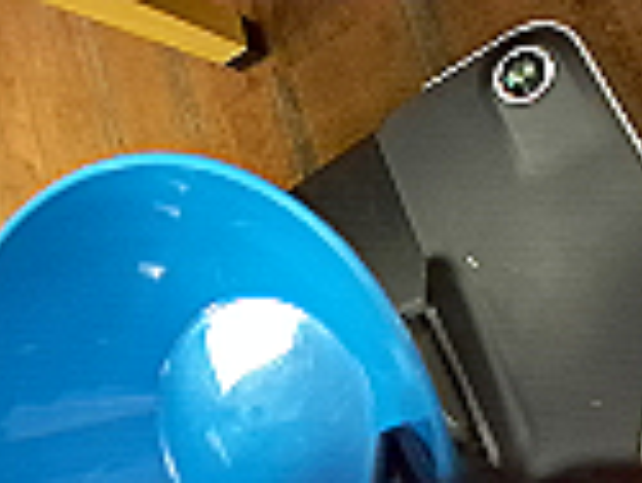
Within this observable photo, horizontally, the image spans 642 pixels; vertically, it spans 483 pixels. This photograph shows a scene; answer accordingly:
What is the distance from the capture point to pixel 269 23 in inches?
38.64

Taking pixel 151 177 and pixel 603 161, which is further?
pixel 603 161

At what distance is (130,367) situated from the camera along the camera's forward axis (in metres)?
0.18

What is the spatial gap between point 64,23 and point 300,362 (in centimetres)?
175.6

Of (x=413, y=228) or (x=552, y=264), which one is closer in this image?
(x=552, y=264)

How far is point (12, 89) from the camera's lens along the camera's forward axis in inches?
71.52

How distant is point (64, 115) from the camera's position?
157.8 cm

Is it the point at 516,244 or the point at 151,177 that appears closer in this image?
the point at 151,177

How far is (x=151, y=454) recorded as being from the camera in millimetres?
181

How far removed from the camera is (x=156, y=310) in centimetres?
18.1

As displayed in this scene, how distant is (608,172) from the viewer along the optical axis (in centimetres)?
39.4

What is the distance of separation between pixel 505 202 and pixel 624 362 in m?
0.17

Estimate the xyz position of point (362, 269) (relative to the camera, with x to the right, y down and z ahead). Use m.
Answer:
(0.011, 0.007, 0.122)

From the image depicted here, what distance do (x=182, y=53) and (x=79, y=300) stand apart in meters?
1.13

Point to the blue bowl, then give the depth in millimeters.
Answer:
(172, 346), 189 millimeters

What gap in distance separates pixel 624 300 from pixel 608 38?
1.390 feet

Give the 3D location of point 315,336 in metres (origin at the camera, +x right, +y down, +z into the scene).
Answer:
(-0.002, 0.034, 0.168)

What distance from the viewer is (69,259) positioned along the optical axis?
16.0 cm
